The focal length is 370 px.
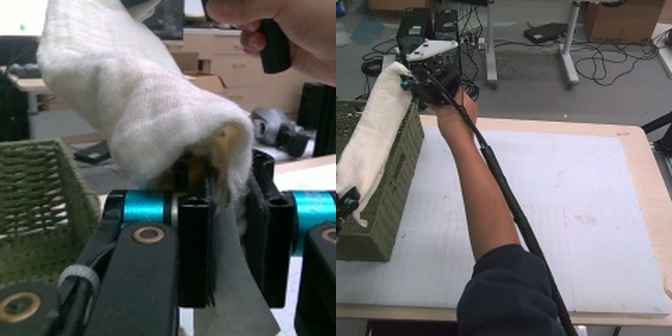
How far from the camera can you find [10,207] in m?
0.427

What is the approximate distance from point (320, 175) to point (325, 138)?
100.9 centimetres

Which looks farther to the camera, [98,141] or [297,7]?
[98,141]

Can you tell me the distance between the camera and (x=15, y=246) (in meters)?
0.418

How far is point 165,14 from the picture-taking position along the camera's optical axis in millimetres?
1954

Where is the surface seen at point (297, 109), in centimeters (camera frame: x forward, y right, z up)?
(359.0, 131.0, 58.3)

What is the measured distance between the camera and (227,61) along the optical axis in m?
3.132

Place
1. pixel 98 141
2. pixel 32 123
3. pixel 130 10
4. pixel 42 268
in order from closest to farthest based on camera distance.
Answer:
pixel 130 10 → pixel 42 268 → pixel 32 123 → pixel 98 141

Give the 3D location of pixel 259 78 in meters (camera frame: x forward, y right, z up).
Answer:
(3.307, 0.846, 0.828)

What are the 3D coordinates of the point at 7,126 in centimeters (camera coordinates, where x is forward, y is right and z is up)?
(279.4, -120.3, 31.1)

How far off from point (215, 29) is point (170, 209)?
10.450 feet

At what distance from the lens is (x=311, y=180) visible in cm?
63.8

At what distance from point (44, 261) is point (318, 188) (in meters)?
0.441

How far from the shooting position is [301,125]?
340.0 centimetres

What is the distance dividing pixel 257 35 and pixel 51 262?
0.994 feet

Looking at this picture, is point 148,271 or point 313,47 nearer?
point 148,271

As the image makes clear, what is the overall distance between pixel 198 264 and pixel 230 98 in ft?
10.774

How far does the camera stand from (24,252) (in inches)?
16.09

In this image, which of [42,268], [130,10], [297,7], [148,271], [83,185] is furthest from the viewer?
[42,268]

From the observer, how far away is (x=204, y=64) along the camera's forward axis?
305.3cm

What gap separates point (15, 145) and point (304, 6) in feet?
1.048

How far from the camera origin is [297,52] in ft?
0.933

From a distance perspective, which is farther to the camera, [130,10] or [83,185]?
[83,185]
